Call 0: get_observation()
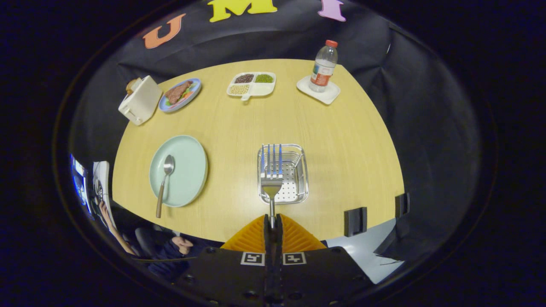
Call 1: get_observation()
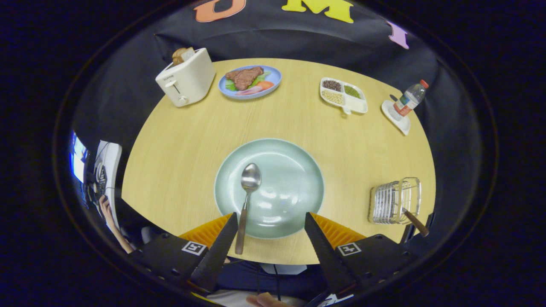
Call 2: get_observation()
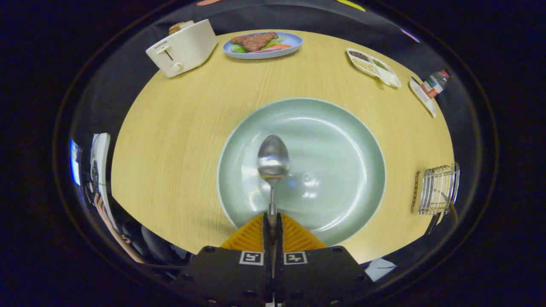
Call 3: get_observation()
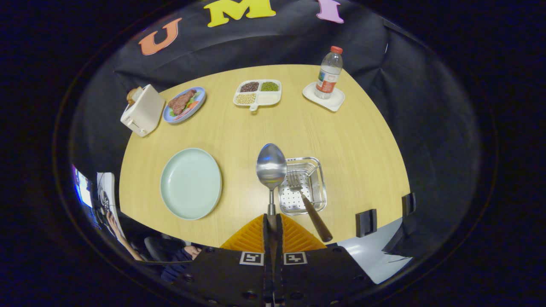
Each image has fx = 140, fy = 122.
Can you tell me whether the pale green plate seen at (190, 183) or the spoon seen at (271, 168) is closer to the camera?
the spoon
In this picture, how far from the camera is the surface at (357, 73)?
0.608 m
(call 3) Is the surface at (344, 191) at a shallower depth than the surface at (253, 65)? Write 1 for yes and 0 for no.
1
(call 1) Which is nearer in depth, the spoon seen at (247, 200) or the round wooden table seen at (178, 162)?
the spoon
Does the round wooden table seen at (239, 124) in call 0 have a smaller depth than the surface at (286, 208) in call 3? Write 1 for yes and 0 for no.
0
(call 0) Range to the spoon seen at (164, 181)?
0.278 m
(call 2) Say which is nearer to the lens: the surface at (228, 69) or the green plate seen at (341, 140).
the green plate seen at (341, 140)
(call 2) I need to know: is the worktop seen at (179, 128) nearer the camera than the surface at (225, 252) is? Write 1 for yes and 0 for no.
0
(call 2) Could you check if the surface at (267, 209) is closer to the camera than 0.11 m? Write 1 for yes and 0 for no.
0
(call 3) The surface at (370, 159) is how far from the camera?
0.323 m
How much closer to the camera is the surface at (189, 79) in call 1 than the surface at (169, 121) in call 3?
0.130 m
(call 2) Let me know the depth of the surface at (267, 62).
0.228 m
